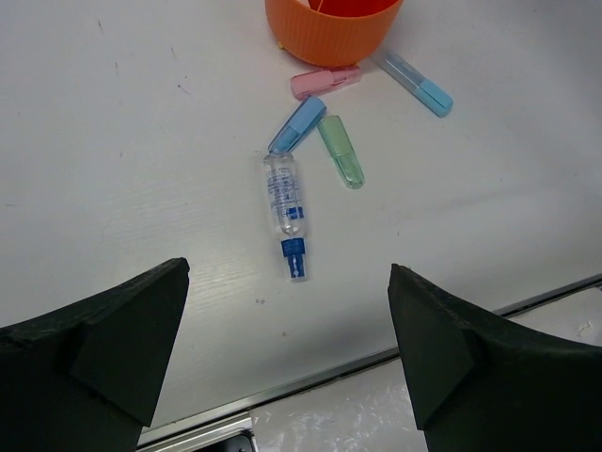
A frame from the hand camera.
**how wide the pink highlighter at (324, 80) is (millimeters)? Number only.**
25

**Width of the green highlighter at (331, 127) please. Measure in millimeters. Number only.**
25

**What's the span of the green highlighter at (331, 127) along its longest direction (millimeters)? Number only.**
85

